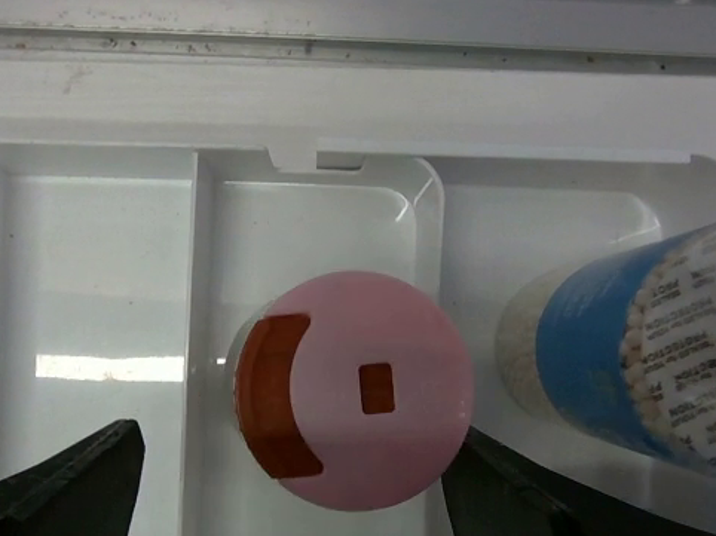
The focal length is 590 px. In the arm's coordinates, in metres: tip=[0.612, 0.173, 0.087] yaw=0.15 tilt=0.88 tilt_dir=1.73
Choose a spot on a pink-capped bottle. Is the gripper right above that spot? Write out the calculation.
Pink-capped bottle: pixel (354, 391)
Spot straight below the gripper: (287, 432)
Error right in the picture ≈ 0.014 m
Error up in the picture ≈ 0.012 m
Picture right, in the arm's axes = (cos(yaw), sin(yaw)) = (cos(0.15), sin(0.15)) = (0.989, 0.149)
Picture up, in the arm's axes = (-sin(yaw), cos(yaw)) = (-0.149, 0.989)
Move = error right × picture right + error up × picture up = 0.014 × (0.989, 0.149) + 0.012 × (-0.149, 0.989) = (0.012, 0.014) m
New position = tip + move = (0.612, 0.173) + (0.012, 0.014) = (0.624, 0.187) m
Length of the move = √(0.012² + 0.014²) = 0.018 m
Lined up (within 0.02 m)? 0.018 < 0.02, so yes
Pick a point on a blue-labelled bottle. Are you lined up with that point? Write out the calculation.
Blue-labelled bottle: pixel (649, 368)
Spot straight below the gripper: (287, 432)
Error right in the picture ≈ 0.078 m
Error up in the picture ≈ 0.016 m
Picture right, in the arm's axes = (cos(yaw), sin(yaw)) = (cos(0.15), sin(0.15)) = (0.989, 0.149)
Picture up, in the arm's axes = (-sin(yaw), cos(yaw)) = (-0.149, 0.989)
Move = error right × picture right + error up × picture up = 0.078 × (0.989, 0.149) + 0.016 × (-0.149, 0.989) = (0.075, 0.027) m
New position = tip + move = (0.612, 0.173) + (0.075, 0.027) = (0.687, 0.200) m
Length of the move = √(0.075² + 0.027²) = 0.080 m
Lined up (within 0.02 m)? 0.080 ≥ 0.02, so no
